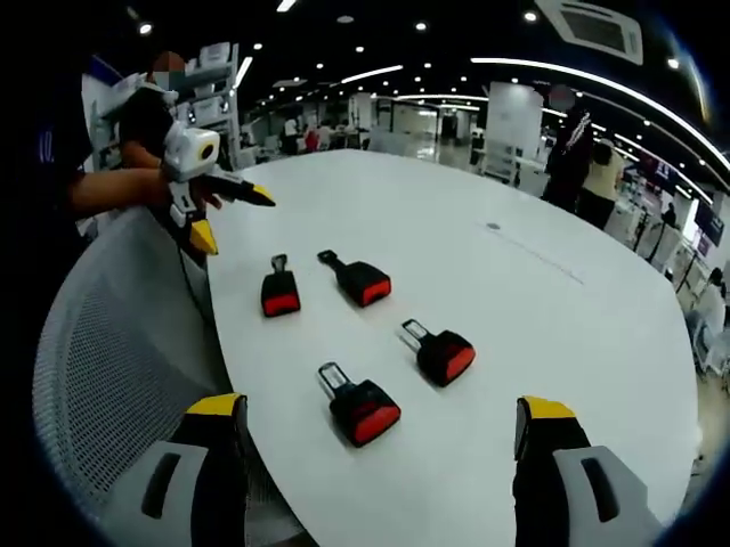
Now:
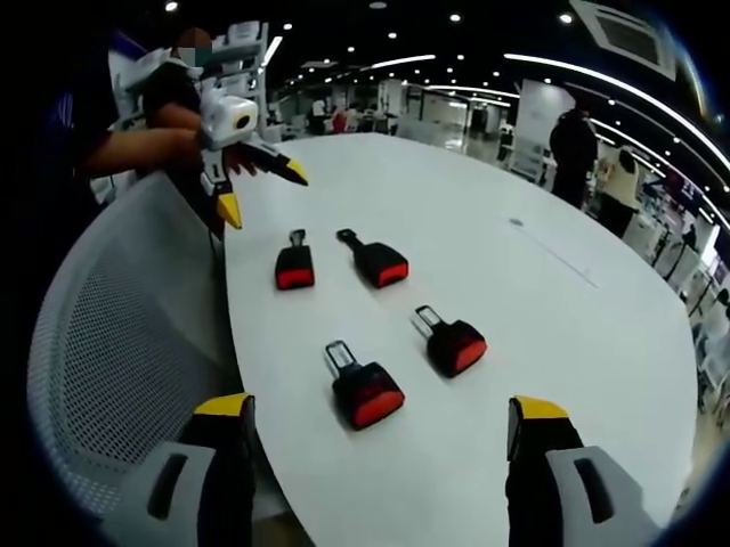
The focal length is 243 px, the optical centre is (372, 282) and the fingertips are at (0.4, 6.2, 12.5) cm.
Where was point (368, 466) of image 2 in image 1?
[373, 480]
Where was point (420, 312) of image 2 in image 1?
[406, 327]
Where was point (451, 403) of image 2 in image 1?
[445, 412]
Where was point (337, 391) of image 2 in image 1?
[334, 411]
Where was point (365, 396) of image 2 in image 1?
[362, 414]
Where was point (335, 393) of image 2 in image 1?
[333, 413]
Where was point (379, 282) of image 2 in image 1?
[363, 300]
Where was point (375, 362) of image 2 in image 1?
[368, 380]
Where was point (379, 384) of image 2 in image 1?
[374, 401]
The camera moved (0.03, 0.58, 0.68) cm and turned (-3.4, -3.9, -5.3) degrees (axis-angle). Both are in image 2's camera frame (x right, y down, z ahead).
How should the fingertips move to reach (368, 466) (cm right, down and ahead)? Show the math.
Same point in image 1: (373, 480)
Lens distortion: too large to triangulate
Estimated depth ≈ 15.7 cm
Right of the camera ≈ -0.3 cm
Down from the camera ≈ 15.1 cm
Offset = (right, down, depth) − fingertips = (-0.3, 15.1, 15.7) − (0.4, 6.2, 12.5) = (-0.7, 8.9, 3.2) cm
Between the fingers? no
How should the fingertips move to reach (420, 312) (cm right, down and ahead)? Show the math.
Same point in image 1: (406, 327)
Lens distortion: small
Corrected for the turn = (406, 327) rotated by (3.4, 3.9, 5.3) degrees = (419, 316)
Shift in y = 316 − 312 = 4 px, too small to triangulate
Estimated depth ≈ 28.0 cm
Right of the camera ≈ 5.7 cm
Down from the camera ≈ 3.6 cm
Offset = (right, down, depth) − fingertips = (5.7, 3.6, 28.0) − (0.4, 6.2, 12.5) = (5.3, -2.6, 15.5) cm
Between the fingers? no
